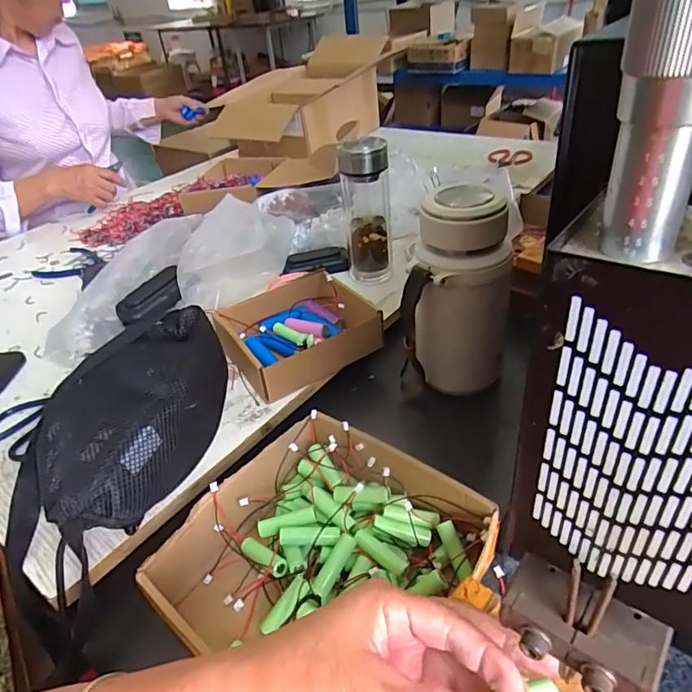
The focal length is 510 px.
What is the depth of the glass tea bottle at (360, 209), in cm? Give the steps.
Opposite edges: (362, 137), (369, 283)
Physical span: about 19.9 cm
Apparent span = sqrt((369 - 362)^2 + (283 - 137)^2) = 146 px
Depth = focal length * physical span / apparent span = 510 * 19.9 / 146 = 69.5 cm
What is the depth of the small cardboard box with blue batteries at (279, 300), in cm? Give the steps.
Opposite edges: (231, 362), (370, 303)
Physical span: about 18.0 cm
Apparent span = sqrt((370 - 231)^2 + (362 - 303)^2) = 151 px
Depth = focal length * physical span / apparent span = 510 * 18.0 / 151 = 60.8 cm
